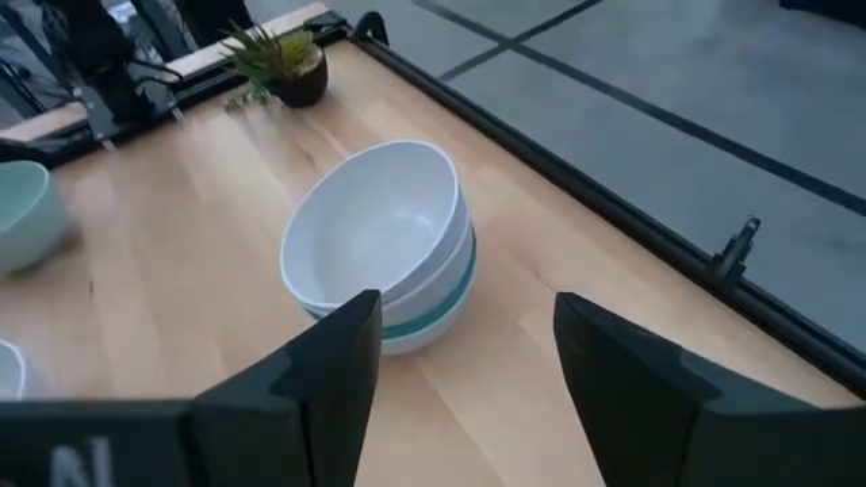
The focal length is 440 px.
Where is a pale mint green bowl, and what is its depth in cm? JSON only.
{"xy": [34, 215], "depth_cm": 47.7}
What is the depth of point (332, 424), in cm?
6.7
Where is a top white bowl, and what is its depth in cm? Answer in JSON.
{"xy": [374, 229], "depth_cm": 38.2}
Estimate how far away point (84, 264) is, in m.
0.514
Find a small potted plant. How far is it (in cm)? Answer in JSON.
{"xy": [280, 62], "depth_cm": 59.8}
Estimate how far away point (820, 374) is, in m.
0.328
